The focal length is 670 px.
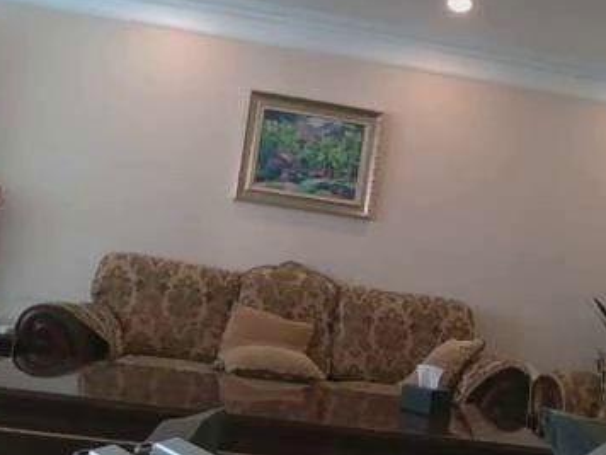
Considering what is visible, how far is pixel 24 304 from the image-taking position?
3693 mm

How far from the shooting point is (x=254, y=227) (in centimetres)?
388.2

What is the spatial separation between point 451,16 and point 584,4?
0.720 meters

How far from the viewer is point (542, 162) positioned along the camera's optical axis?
4.012 meters

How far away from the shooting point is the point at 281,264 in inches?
146.69

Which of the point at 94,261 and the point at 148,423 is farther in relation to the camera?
the point at 94,261

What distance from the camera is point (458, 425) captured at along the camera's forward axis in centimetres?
193.4

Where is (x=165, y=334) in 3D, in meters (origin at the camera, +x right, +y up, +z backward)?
(-0.692, -0.551, -3.435)

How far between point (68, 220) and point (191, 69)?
1.109 m

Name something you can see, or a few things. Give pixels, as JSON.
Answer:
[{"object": "table", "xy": [159, 409]}]

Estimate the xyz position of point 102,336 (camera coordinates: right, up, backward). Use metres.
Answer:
(-0.865, -0.479, -2.950)

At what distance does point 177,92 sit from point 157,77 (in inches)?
5.71

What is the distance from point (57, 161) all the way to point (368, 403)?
2.506 meters

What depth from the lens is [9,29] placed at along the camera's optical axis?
3943 millimetres

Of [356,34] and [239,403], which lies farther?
[356,34]

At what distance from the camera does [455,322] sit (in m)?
3.538

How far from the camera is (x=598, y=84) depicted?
4095 millimetres
